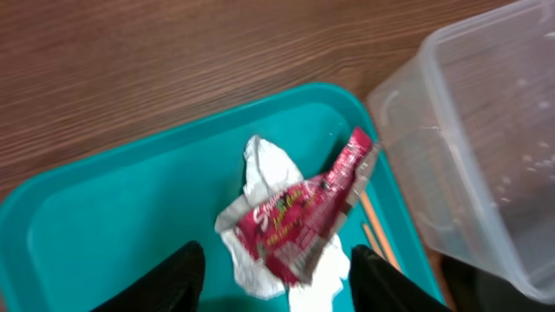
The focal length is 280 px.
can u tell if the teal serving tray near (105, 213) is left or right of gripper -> Left
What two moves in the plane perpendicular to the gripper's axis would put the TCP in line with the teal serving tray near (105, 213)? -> Left 13.4 cm; down 6.4 cm
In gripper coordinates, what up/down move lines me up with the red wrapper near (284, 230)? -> Down 6.7 cm
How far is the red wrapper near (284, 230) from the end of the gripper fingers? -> ~11.3 cm
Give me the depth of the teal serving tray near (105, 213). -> ~21.8 cm
